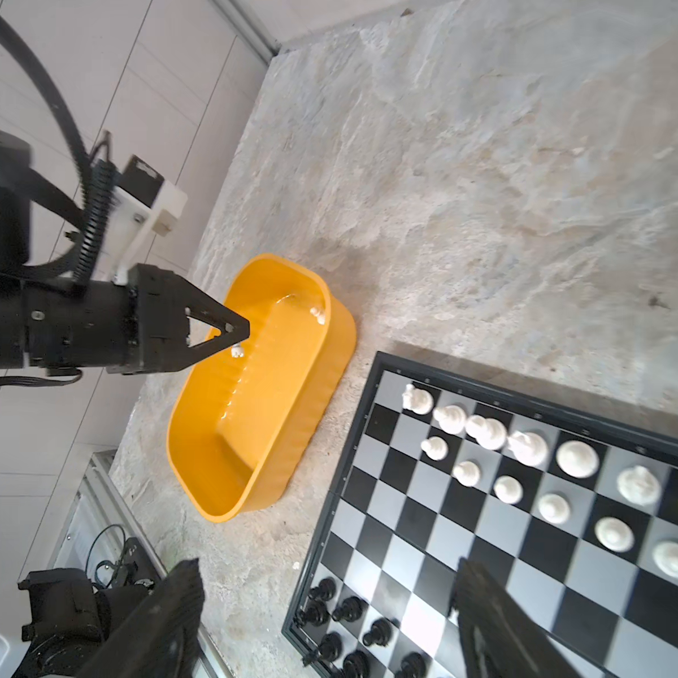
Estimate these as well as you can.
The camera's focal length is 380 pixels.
<question>Suppose the lens faces north horizontally: is the board at pixel x=633, y=622 more to the east or west of the image centre?</question>
<answer>east</answer>
<question>To get closer to the black chessmen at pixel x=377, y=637, which way should the gripper slide sideways in the camera's view, left or right?</question>
<answer>right</answer>
